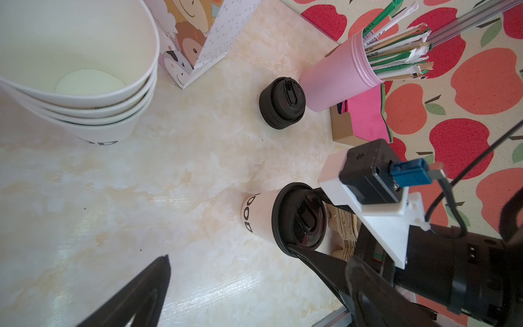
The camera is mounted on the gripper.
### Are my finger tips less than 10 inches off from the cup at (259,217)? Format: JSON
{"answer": true}

